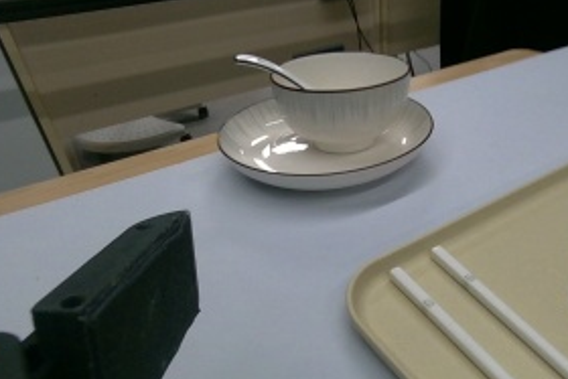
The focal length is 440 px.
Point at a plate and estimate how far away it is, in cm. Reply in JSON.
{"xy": [274, 159], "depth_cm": 37.6}
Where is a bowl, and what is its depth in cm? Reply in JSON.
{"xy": [337, 114], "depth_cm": 32.4}
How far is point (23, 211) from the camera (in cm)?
34.5
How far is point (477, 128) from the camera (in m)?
0.42
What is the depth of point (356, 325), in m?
0.21
